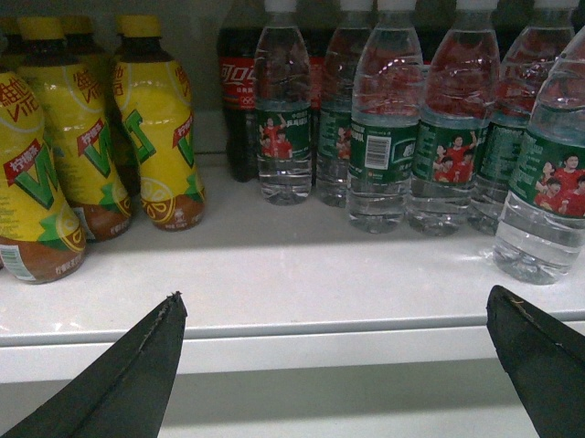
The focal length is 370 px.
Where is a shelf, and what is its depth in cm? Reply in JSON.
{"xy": [275, 275], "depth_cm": 33.6}
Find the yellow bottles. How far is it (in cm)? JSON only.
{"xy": [156, 137], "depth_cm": 33.7}
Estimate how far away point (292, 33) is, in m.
0.37
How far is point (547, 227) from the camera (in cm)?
28.6
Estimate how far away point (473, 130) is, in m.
0.32
